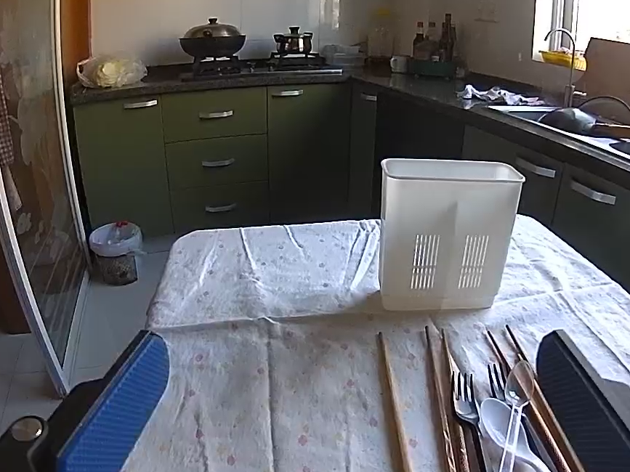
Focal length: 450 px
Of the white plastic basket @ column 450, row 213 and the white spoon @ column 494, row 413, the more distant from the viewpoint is the white plastic basket.
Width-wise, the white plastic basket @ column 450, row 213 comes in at 14.0 cm.
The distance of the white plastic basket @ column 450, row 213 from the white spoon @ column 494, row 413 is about 20.1 cm.
